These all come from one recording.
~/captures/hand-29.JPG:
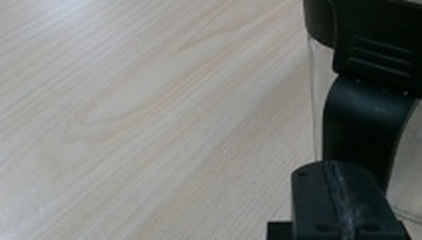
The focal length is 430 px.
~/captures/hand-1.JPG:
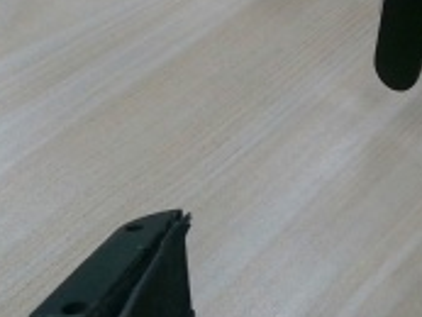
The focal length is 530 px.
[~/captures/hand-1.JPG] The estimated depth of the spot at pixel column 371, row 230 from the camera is 0.150 metres.
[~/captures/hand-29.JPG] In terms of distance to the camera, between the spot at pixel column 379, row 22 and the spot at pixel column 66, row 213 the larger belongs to the spot at pixel column 66, row 213.
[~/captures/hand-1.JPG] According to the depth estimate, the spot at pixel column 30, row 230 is 0.169 metres from the camera.
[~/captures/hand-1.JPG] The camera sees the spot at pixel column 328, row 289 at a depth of 0.140 metres.
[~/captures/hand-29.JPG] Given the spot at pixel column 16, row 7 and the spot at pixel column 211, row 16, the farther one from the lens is the spot at pixel column 16, row 7.
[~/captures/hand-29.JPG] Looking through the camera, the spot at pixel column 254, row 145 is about 0.193 metres away.
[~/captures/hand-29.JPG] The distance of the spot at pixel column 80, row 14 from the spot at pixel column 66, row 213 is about 0.176 metres.
